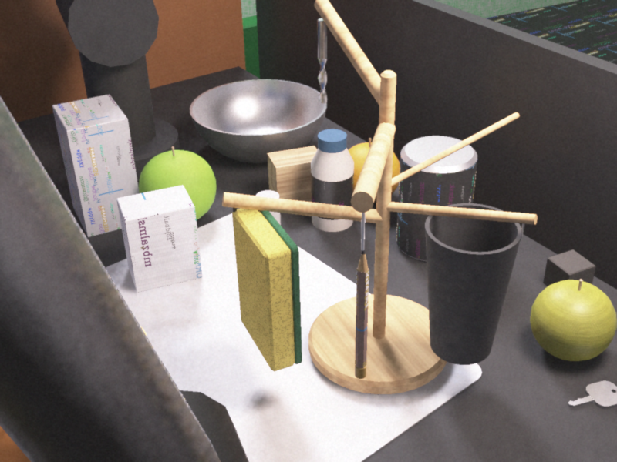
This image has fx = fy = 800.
(1) How far away from the viewer does the spot at <488, 316> sit? Roughly is fine.
Solution: It's 60 cm away.
(2) Which of the two, the cup at pixel <467, 282> or the box at pixel <160, 238>, is further from the camera?
Solution: The more distant is the box.
(3) The spot at <214, 114> is how far from the cup at pixel <467, 282>? Roughly is fine.
Solution: Around 56 cm, point to point.
(4) Judging from the image, how far is the box at pixel <160, 238> from the spot at <527, 78>? Roughly is fine.
Solution: Roughly 41 cm in a straight line.
(5) depth from camera for the sponge at pixel <268, 286>
Roughly is fine.
Solution: That's 57 cm.
